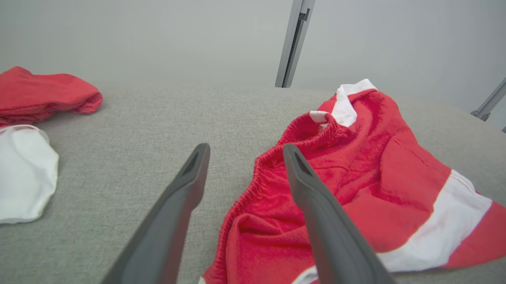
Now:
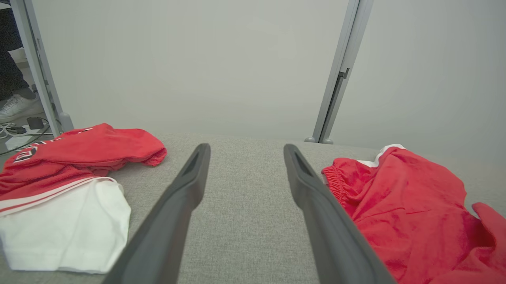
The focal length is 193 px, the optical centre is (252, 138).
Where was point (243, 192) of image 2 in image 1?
[193, 131]
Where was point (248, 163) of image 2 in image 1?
[200, 106]
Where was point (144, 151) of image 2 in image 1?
[73, 96]
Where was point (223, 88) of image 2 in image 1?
[174, 34]
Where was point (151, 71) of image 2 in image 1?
[82, 14]
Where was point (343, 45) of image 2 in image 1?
out of view
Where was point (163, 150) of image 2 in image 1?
[97, 94]
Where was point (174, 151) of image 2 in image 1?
[115, 98]
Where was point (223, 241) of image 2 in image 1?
[169, 177]
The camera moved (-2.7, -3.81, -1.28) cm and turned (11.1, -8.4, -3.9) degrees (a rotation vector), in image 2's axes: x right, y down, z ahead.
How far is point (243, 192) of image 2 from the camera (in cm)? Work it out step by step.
Same point in image 1: (193, 131)
Lens distortion: small
Corrected for the turn = (193, 131) rotated by (-11.1, 8.4, 3.9) degrees = (222, 165)
Shift in y = 165 - 192 = -27 px
Pixels from centre = 165 - 138 = 27 px
Depth = (focal length * move down - pixels from centre * move ahead) / shift = (193 * (-3.81) - 27 * (-1.28)) / (-27) = (-735.33 - (-34.56)) / (-27) = -700.77 / (-27) = 26.0 cm
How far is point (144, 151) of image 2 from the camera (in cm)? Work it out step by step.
Same point in image 1: (73, 96)
Lens distortion: too large to triangulate
Depth by eye: about 28.8 cm
